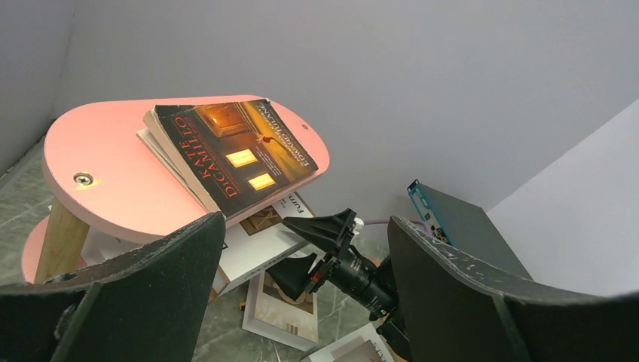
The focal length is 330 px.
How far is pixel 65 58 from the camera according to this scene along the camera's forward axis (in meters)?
0.659

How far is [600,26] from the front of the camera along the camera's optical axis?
707mm

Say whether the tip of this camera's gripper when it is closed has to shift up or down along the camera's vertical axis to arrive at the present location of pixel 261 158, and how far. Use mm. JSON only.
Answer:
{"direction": "up", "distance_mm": 46}

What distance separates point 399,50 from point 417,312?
70.1 cm

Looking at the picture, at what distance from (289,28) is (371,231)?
685 millimetres

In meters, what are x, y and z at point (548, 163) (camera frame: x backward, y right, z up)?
(-0.954, 0.680, 0.058)

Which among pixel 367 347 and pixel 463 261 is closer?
pixel 463 261

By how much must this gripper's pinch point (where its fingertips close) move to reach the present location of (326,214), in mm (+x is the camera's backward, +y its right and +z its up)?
(-870, 31, -81)

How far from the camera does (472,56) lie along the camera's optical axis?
0.728 meters

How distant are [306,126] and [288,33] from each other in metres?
0.230

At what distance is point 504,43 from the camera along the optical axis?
2.344 feet

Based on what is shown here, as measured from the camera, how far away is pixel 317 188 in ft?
3.104

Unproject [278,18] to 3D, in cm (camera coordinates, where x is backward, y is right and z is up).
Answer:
(-64.5, -8.0, 32.8)

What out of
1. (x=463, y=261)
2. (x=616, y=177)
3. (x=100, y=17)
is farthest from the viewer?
(x=616, y=177)

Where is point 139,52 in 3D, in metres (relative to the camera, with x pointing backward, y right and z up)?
(-0.664, -0.369, 0.269)

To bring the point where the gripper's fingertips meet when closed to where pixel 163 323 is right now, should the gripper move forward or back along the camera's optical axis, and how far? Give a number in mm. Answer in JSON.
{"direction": "back", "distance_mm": 57}

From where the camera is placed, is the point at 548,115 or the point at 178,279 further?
the point at 548,115

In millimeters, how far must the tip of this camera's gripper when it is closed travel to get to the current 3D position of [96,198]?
197

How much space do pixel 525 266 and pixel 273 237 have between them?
2.619 feet

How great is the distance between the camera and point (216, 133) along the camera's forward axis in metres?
0.360

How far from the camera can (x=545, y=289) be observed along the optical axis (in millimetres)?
72

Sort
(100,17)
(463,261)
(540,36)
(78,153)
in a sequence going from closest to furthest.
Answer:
1. (463,261)
2. (78,153)
3. (100,17)
4. (540,36)

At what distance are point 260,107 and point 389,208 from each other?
677mm

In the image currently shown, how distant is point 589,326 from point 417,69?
77.1 centimetres

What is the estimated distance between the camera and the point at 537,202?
946 millimetres

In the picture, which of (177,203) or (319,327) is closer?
(177,203)

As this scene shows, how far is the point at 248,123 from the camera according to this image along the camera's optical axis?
1.357ft
